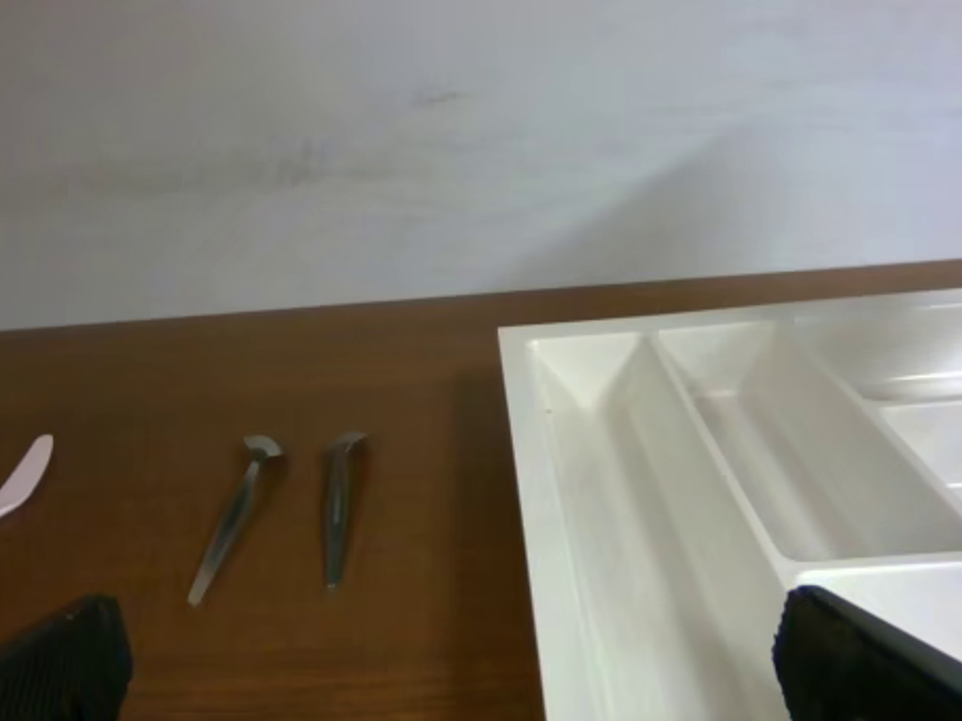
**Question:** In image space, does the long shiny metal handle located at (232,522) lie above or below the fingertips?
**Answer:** Above

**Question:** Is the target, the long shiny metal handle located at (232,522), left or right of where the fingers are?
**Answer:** Left

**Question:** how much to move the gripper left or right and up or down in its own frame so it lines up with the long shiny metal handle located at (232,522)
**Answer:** 12.5cm left, 16.4cm down

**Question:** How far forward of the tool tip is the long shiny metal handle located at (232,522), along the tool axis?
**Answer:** 23.6cm

